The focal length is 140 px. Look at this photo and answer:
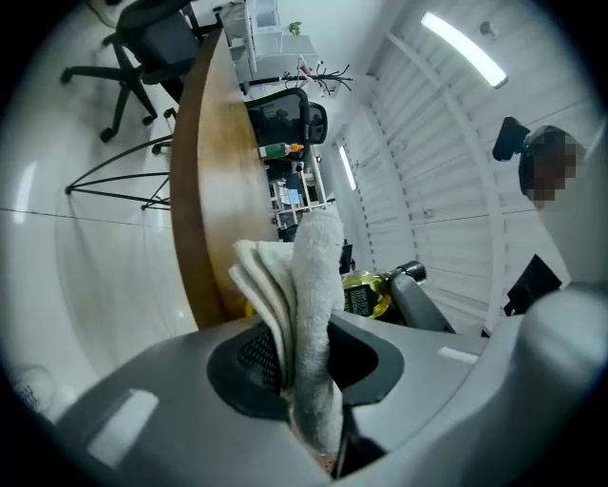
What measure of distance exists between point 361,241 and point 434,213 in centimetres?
240.0

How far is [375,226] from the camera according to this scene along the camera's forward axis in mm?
3445

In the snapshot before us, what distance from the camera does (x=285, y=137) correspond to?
83.4 cm

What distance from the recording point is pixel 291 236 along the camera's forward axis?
8.687 ft

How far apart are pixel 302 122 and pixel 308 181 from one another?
3266mm

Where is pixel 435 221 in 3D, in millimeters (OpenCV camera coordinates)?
(2015, -298, 1737)

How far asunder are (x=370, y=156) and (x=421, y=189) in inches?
59.30

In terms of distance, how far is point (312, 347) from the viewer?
7.8 centimetres

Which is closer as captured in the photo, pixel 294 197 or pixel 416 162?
pixel 416 162

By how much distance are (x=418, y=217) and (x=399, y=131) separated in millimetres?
1532

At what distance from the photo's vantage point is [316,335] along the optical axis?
0.253 ft

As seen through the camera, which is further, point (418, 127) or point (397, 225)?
point (397, 225)

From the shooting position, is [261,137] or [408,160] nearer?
[261,137]

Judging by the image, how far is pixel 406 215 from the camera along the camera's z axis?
228.4 centimetres

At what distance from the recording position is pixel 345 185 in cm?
419.0

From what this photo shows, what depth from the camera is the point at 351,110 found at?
2567mm

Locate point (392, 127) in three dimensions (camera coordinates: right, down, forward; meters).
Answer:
(1.604, -2.039, 1.950)
